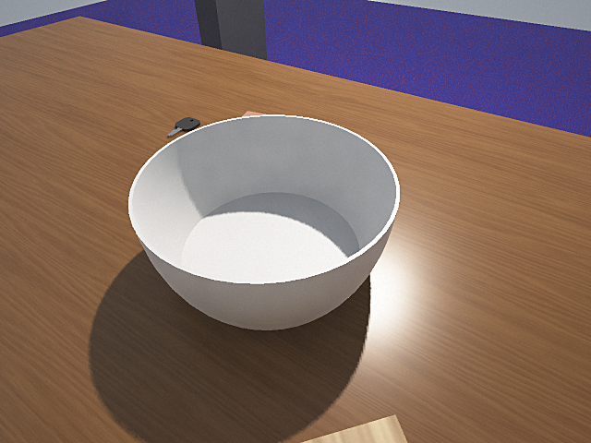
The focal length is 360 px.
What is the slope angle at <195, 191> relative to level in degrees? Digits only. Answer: 74
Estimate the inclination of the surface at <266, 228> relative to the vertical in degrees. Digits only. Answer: 90
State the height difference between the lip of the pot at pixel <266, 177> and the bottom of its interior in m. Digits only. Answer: 0.070
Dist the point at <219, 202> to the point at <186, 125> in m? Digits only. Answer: 0.155
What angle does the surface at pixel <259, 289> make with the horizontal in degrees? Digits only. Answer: 89
